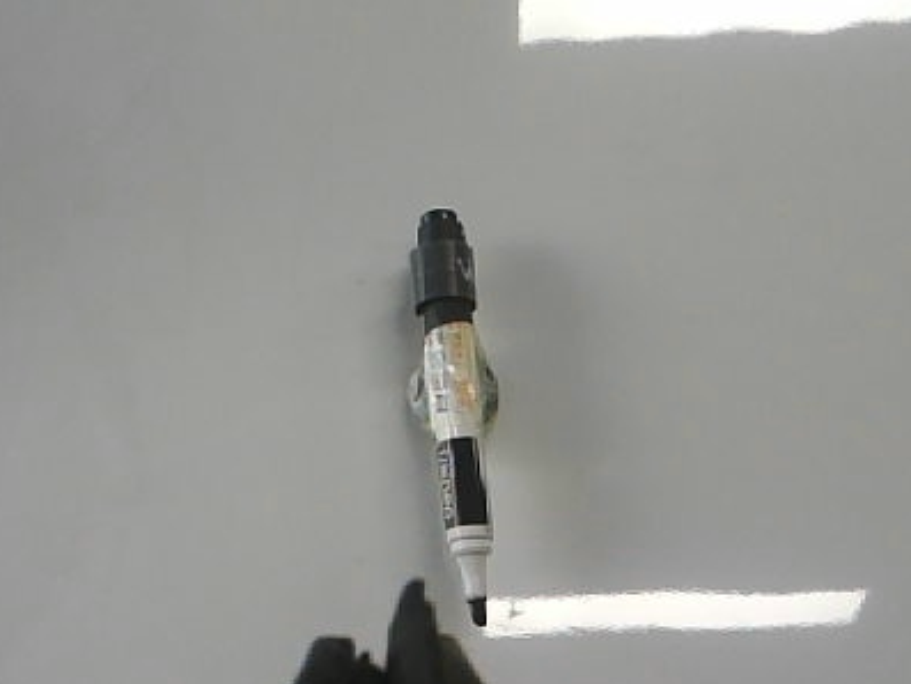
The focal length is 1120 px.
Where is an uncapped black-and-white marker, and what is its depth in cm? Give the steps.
Location: (453, 434)
Edge pixels: (454, 212), (454, 558)
Size in pixels = 558 − 212 = 346 px
Physical size ≈ 11.3 cm
Depth = focal length × physical size ÷ size in pixels = 1120 × 11.3 ÷ 346 = 36.6 cm
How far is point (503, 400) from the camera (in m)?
0.375
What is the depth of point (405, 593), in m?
0.359
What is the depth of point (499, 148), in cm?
39.7
